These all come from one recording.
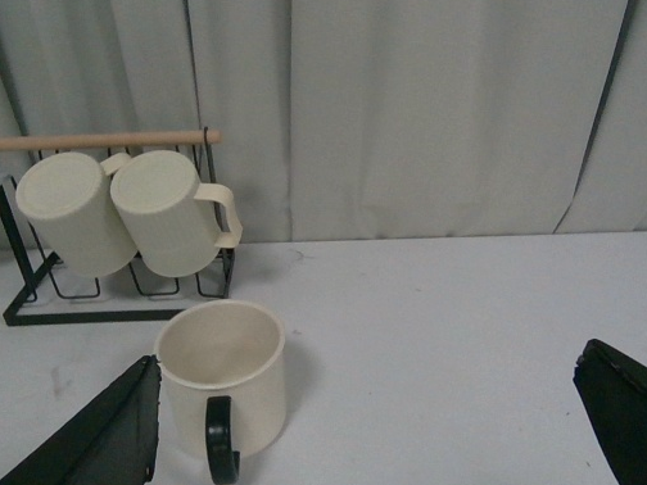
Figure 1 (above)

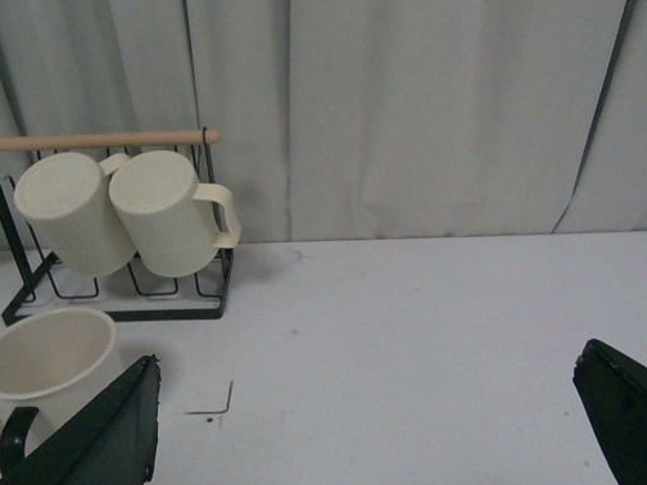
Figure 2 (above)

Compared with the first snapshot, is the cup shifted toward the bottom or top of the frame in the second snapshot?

top

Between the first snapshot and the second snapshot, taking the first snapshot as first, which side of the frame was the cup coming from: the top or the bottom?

the bottom

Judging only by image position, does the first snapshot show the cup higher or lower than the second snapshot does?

lower

